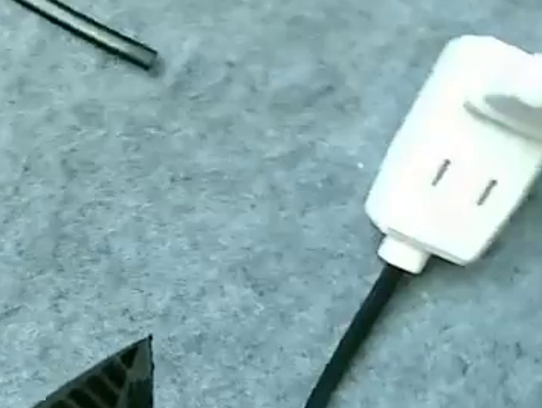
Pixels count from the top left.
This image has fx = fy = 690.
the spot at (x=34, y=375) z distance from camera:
7.5 inches
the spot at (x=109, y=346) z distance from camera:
7.5 inches
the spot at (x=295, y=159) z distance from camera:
7.1 inches
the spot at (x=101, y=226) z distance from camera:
7.2 inches
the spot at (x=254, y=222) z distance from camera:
7.2 inches
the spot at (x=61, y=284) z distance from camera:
7.3 inches
